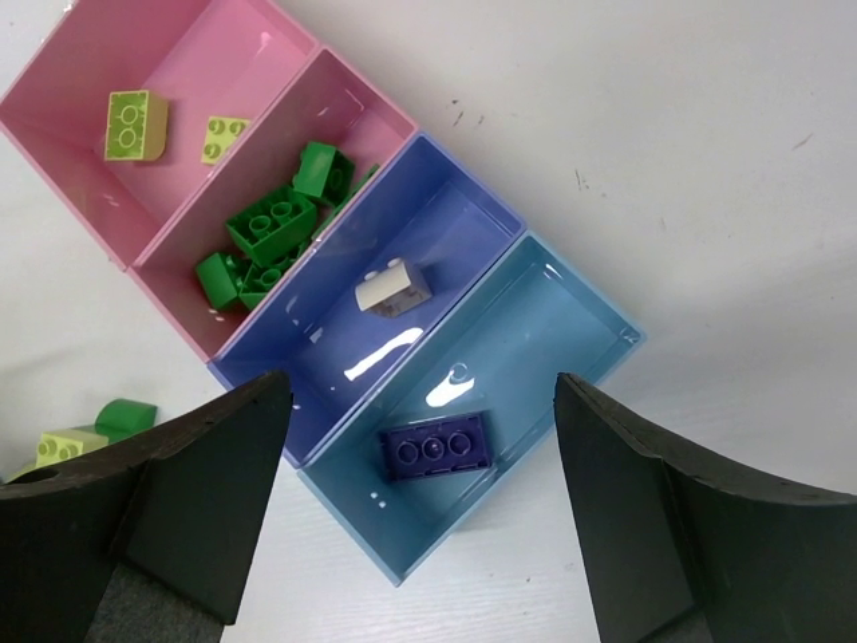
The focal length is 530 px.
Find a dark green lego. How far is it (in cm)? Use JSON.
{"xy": [326, 173], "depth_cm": 31.0}
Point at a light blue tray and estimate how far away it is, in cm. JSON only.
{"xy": [533, 322], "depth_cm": 31.1}
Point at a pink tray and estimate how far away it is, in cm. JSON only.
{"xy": [218, 56], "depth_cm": 36.6}
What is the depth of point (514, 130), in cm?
32.5
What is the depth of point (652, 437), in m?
0.095
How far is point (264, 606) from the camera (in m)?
0.339
